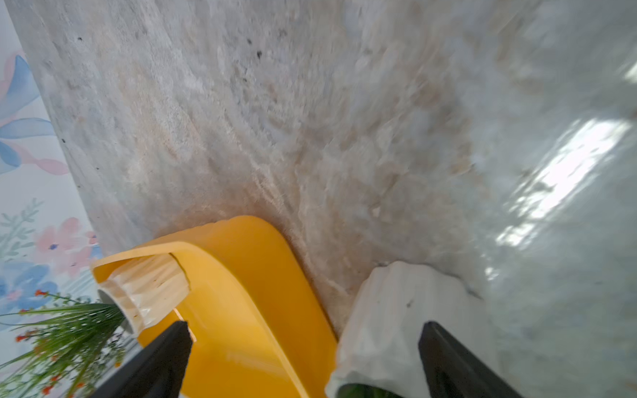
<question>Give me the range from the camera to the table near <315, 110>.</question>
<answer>The camera is 171 millimetres from the table near <315, 110>.</answer>
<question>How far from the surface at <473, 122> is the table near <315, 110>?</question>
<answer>Just about 96 millimetres.</answer>
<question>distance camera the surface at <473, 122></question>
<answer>The depth is 136 millimetres.</answer>
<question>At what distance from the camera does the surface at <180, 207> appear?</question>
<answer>I'd say 307 millimetres.</answer>
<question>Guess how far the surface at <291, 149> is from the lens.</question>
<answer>Its depth is about 190 millimetres.</answer>
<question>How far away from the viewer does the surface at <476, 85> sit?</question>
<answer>129 millimetres, roughly.</answer>
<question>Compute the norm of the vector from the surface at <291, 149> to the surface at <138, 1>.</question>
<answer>Best guess: 175 millimetres.</answer>
